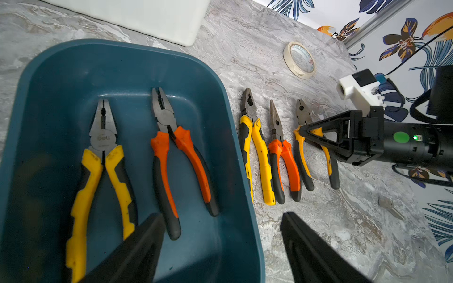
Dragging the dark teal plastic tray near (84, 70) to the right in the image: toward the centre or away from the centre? Toward the centre.
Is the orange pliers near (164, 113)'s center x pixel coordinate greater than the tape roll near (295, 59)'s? No.
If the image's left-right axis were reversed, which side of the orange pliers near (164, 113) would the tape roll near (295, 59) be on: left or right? Left.
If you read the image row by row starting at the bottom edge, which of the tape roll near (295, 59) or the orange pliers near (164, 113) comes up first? The orange pliers.
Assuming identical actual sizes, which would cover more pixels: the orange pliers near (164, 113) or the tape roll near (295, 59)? The orange pliers.
